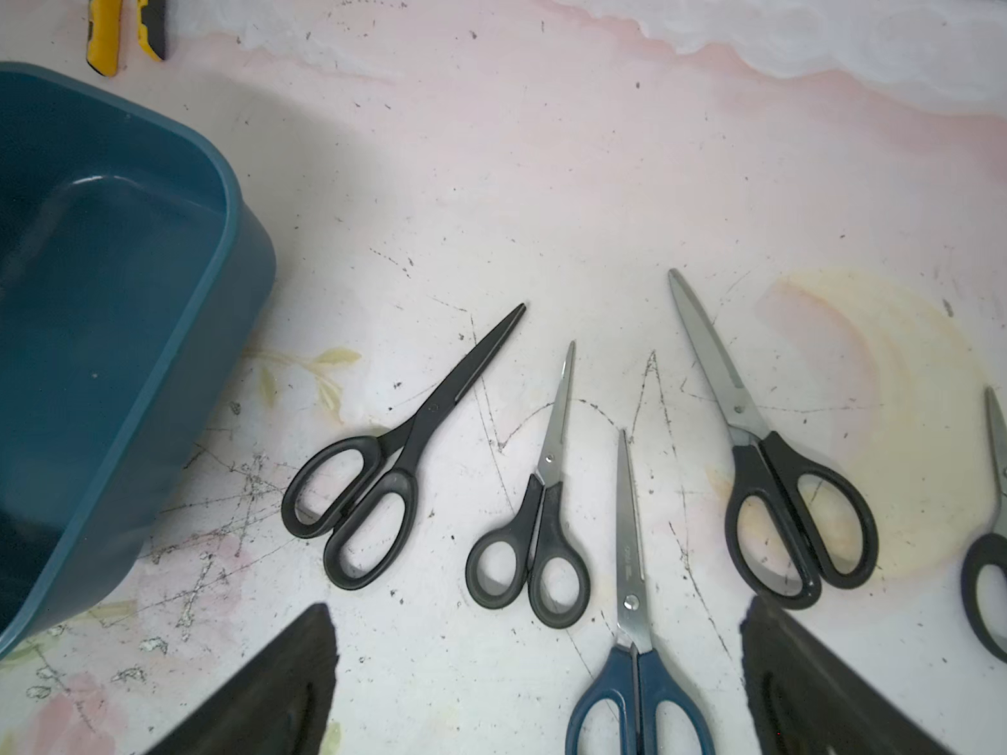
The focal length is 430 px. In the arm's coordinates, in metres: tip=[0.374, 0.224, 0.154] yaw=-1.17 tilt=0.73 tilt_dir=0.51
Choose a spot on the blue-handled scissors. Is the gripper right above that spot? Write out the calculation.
Blue-handled scissors: at (636, 683)
Spot straight below the gripper: (560, 554)
Error right in the picture ≈ 0.036 m
Error up in the picture ≈ -0.054 m
Picture right, in the arm's axes = (cos(yaw), sin(yaw)) = (cos(-1.17), sin(-1.17)) = (0.390, -0.921)
Picture up, in the arm's axes = (-sin(yaw), cos(yaw)) = (0.921, 0.390)
Move = error right × picture right + error up × picture up = 0.036 × (0.390, -0.921) + (-0.054) × (0.921, 0.390) = (-0.036, -0.054) m
Goal = tip + move = (0.374, 0.224) + (-0.036, -0.054) = (0.338, 0.170) m
Distance to move = √((-0.036)² + (-0.054)²) = 0.065 m
Lined up (within 0.02 m)? 0.065 ≥ 0.02, so no
